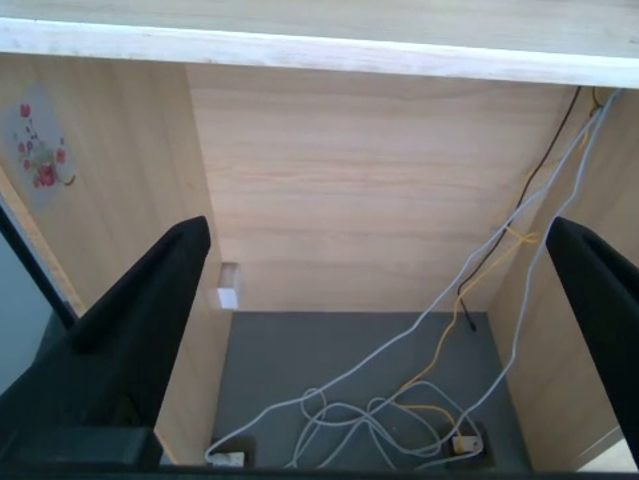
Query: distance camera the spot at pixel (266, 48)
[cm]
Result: The spot at pixel (266, 48) sits about 22.6 centimeters away.
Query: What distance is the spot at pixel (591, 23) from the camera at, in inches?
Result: Approximately 10.9 inches.
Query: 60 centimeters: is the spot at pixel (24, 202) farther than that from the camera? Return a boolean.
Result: False
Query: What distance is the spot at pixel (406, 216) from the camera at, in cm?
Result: It's 100.0 centimeters away.
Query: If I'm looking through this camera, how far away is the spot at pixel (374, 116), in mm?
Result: 826 millimeters from the camera.
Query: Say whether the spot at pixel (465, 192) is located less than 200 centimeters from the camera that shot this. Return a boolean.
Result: True
